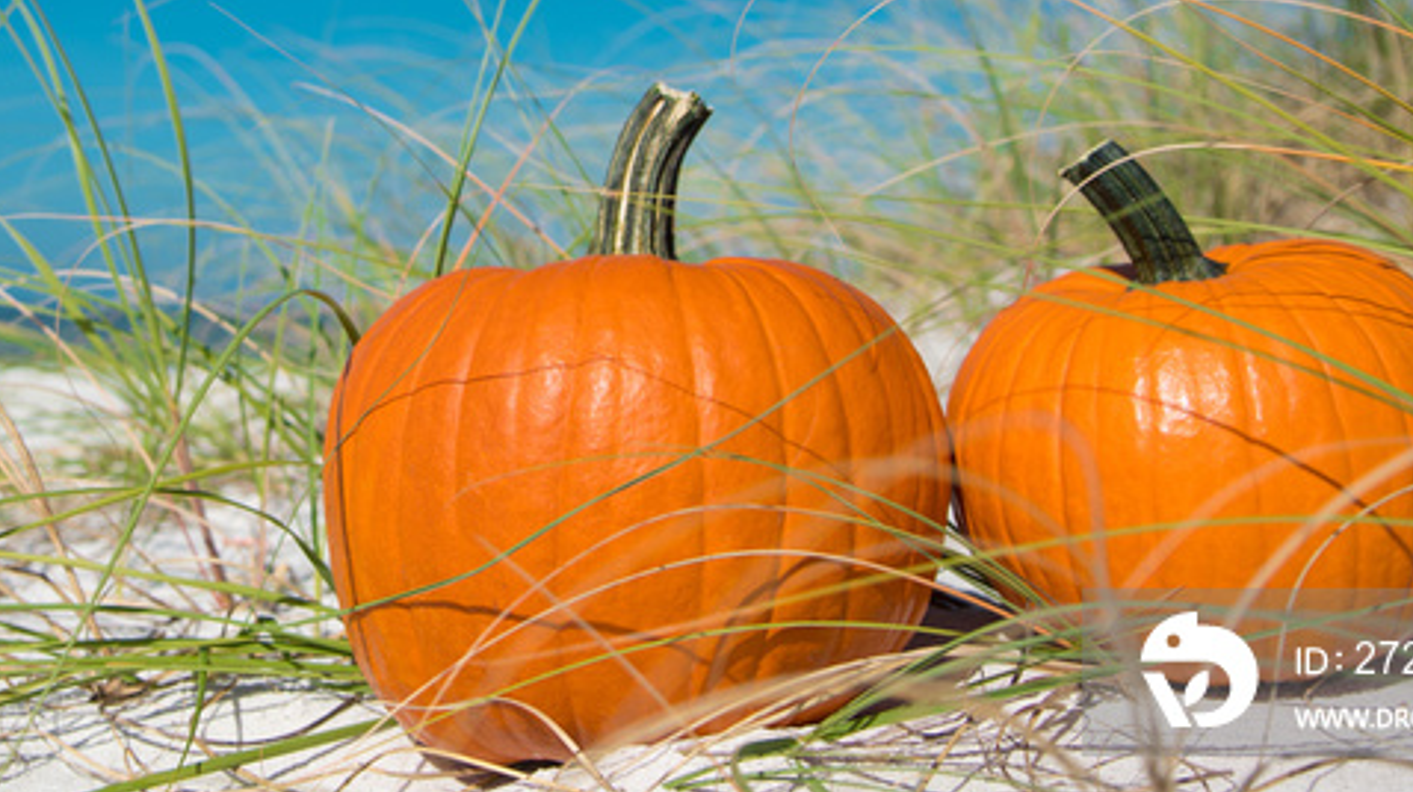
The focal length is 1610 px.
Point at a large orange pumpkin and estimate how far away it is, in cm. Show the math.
Position in the image: (628, 489)
Edge pixels: (338, 577), (935, 394)
Size in the image = sqrt((935 - 338)**2 + (577 - 394)**2) = 624 px
Actual size ~ 18.4 cm
Depth = focal length * actual size / size in the image = 1610 * 18.4 / 624 = 47.5 cm
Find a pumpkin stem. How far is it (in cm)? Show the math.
Position in the image: (648, 172)
Edge pixels: (622, 252), (675, 90)
Size in the image = sqrt((675 - 622)**2 + (252 - 90)**2) = 170 px
Actual size ~ 5.7 cm
Depth = focal length * actual size / size in the image = 1610 * 5.7 / 170 = 54.0 cm
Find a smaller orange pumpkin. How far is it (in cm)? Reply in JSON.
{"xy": [1228, 438], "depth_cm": 49.5}
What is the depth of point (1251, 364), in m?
0.496
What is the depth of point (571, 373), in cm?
47.0
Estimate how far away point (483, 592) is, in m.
0.467
